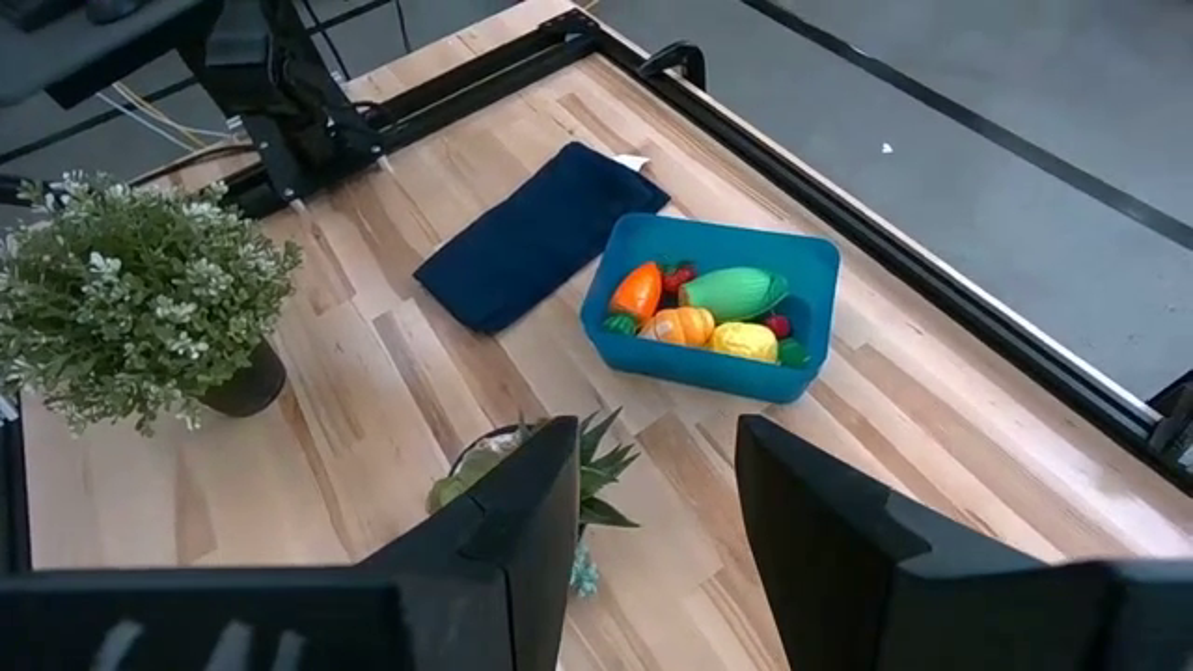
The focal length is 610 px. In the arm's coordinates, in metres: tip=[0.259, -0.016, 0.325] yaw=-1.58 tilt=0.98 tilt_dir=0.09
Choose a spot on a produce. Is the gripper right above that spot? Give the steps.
Produce: at (701, 317)
Spot straight below the gripper: below the picture
Gap right in the picture ≈ 0.019 m
Gap up in the picture ≈ 0.240 m
Picture right, in the arm's axes = (cos(yaw), sin(yaw)) = (cos(-1.58), sin(-1.58)) = (-0.009, -1.000)
Picture up, in the arm's axes = (-sin(yaw), cos(yaw)) = (1.000, -0.009)
Move = gap right · picture right + gap up · picture up = 0.019 · (-0.009, -1.000) + 0.240 · (1.000, -0.009) = (0.240, -0.021) m
New position = tip + move = (0.259, -0.016) + (0.240, -0.021) = (0.499, -0.037) m
Length of the move = √(0.240² + (-0.021)²) = 0.241 m
Lined up (within 0.02 m)? 0.241 ≥ 0.02, so no
